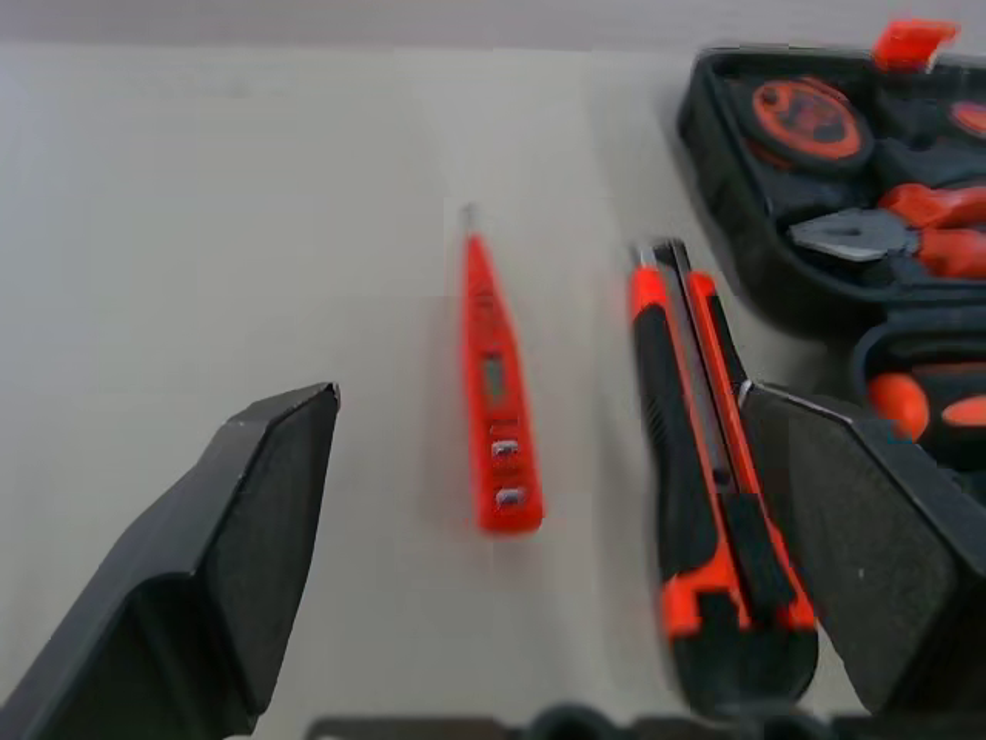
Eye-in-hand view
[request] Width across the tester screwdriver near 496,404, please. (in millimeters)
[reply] I'd estimate 15 millimeters.
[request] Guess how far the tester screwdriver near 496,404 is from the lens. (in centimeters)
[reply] The tester screwdriver near 496,404 sits about 16.2 centimeters away.
